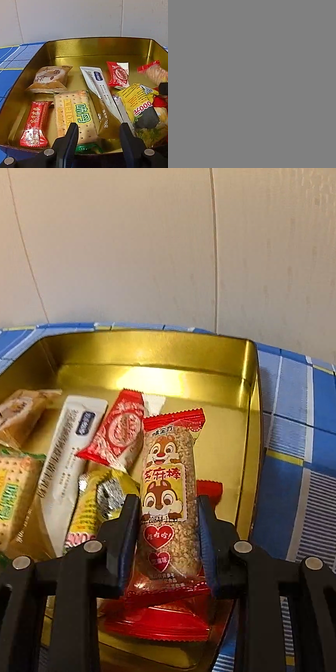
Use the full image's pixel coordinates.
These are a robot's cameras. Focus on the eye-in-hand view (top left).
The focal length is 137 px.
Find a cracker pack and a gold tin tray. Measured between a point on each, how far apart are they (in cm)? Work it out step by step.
Cracker pack: at (75, 114), depth ~ 17.2 cm
Gold tin tray: at (97, 48), depth ~ 32.9 cm
Difference in the image plane ~ 13.6 cm
Depth difference = 32.9 - 17.2 = 15.7 cm
Straight-line distance = sqrt(difference in the image plane**2 + depth difference**2) = sqrt(13.6**2 + 15.7**2) = 20.8 cm
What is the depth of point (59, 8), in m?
0.387
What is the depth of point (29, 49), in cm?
40.7
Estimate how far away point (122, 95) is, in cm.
20.8
